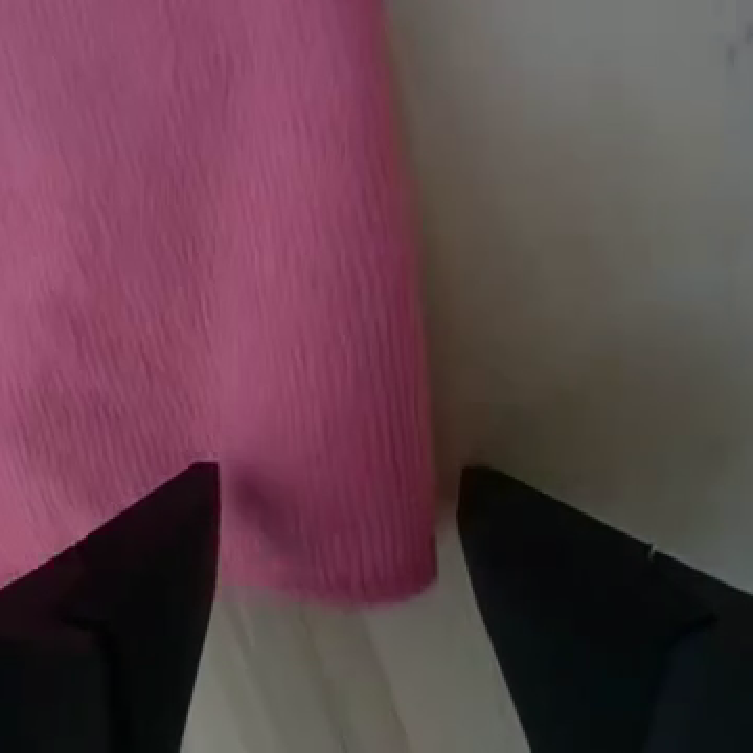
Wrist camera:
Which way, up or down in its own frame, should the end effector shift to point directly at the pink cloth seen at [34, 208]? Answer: Up
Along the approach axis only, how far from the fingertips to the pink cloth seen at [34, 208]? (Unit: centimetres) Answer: Around 2.6 cm
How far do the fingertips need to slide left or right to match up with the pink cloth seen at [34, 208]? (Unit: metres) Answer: 0.056 m left
